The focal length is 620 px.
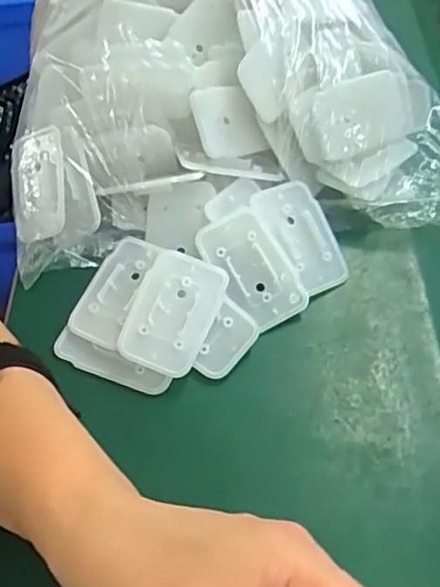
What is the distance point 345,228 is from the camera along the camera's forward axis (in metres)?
0.396

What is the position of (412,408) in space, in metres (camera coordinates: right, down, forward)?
(0.099, 0.059, 0.337)

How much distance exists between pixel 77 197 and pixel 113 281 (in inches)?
2.26

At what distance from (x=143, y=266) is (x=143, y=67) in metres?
0.118

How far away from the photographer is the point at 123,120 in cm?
36.6

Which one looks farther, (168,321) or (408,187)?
(408,187)

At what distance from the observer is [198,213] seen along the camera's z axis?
1.218 ft

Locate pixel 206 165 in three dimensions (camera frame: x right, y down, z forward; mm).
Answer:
(-8, -77, 374)

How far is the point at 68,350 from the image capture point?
34.7 cm

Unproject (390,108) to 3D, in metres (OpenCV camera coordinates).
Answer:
(0.106, -0.115, 0.395)

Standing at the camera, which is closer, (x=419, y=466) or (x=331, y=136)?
(x=419, y=466)

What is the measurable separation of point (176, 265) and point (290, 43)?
5.92 inches

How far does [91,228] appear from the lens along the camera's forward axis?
1.220 feet

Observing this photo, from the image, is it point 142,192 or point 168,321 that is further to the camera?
point 142,192

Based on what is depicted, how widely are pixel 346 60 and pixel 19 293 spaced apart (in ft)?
0.803

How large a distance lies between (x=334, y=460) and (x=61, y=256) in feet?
0.628

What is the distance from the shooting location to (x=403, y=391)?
0.343 m

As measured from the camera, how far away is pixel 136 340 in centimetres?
33.8

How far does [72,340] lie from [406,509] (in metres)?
0.193

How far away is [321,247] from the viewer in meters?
0.378

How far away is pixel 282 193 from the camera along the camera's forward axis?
1.251 ft
